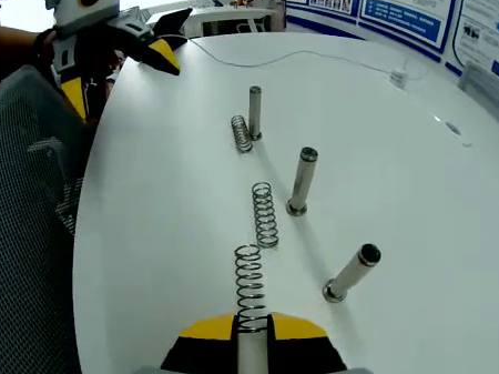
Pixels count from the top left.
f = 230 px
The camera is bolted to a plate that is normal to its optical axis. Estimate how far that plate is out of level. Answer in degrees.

42

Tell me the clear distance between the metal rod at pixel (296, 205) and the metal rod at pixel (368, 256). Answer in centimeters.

6

